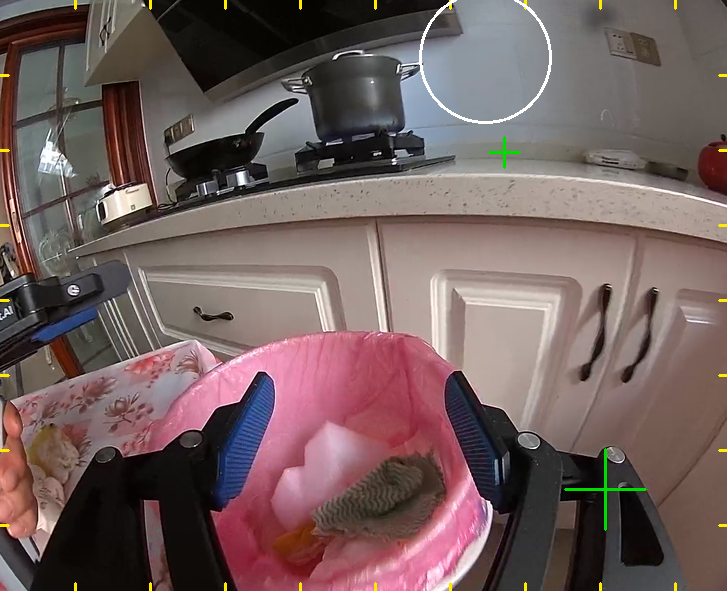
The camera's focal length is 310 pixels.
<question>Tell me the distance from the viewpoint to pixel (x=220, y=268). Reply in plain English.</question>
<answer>Approximately 50.8 centimetres.</answer>
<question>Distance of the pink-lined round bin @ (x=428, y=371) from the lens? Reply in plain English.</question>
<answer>Its depth is about 24.2 centimetres.</answer>
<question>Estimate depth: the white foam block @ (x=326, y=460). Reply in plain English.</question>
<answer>I'd say 28.0 centimetres.</answer>
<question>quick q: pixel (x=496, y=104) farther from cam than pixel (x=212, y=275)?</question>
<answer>yes</answer>
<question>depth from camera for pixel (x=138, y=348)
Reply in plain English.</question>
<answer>Around 95.4 centimetres.</answer>
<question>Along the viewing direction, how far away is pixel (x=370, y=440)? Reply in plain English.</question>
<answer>Pixel (x=370, y=440) sits about 30.1 centimetres away.</answer>
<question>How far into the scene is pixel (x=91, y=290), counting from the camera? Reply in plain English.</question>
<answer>Its depth is about 11.0 centimetres.</answer>
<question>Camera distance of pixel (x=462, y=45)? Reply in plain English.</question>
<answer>Depth: 61.0 centimetres.</answer>
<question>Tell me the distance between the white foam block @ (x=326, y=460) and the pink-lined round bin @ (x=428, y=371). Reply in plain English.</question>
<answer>About 14.1 centimetres apart.</answer>
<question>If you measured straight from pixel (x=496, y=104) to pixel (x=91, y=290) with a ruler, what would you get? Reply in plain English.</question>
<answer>Close to 88.5 centimetres.</answer>
